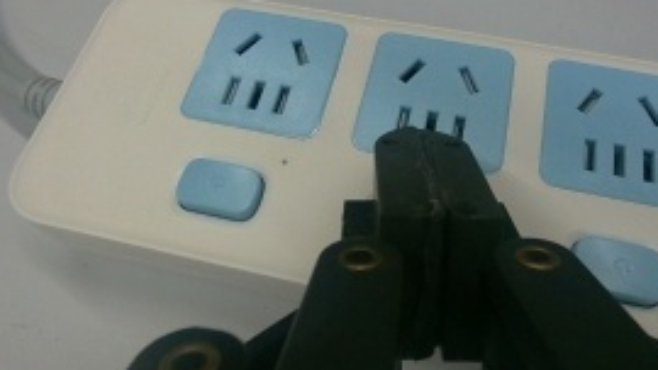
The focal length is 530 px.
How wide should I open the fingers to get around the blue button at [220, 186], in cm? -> 1.1 centimeters
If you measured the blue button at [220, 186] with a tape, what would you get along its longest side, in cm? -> 1.9 centimeters
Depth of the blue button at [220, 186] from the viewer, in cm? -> 11.5 centimeters
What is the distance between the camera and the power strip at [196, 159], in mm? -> 118 millimeters
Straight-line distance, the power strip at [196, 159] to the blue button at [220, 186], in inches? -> 0.4 inches
